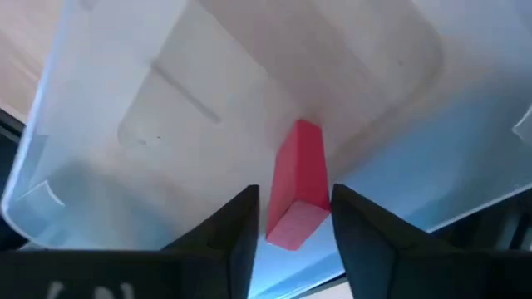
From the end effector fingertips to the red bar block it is 0.6 centimetres.
